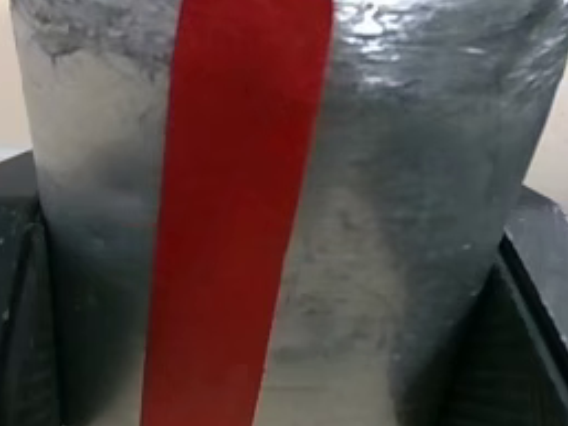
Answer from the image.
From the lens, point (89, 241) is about 2.7 inches away.
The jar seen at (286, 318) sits 2.6 inches from the camera.
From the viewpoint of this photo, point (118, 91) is 2.3 inches away.
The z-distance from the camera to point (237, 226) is 2.4 inches.
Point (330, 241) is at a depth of 2.5 inches.
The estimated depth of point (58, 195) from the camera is 2.7 inches.
